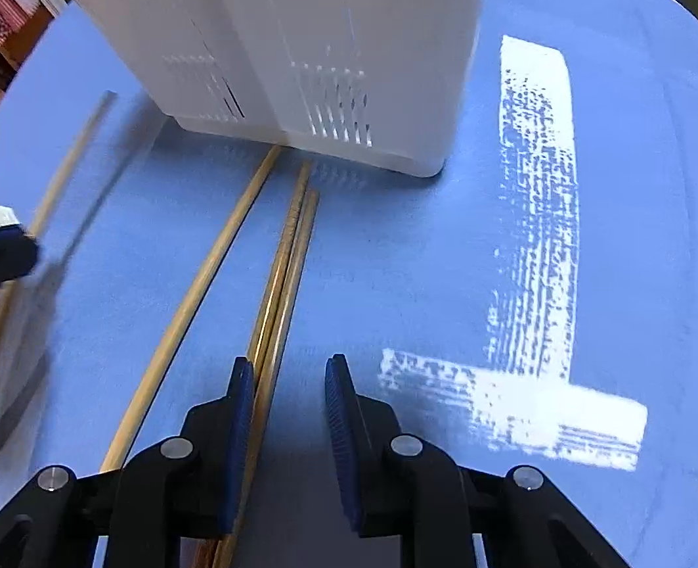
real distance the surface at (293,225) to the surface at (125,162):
10.4 cm
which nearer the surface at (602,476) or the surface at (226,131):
the surface at (602,476)
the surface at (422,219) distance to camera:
16.0 cm
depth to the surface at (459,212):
15.9 cm
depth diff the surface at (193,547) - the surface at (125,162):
-5.5 cm
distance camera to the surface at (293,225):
16.2 cm
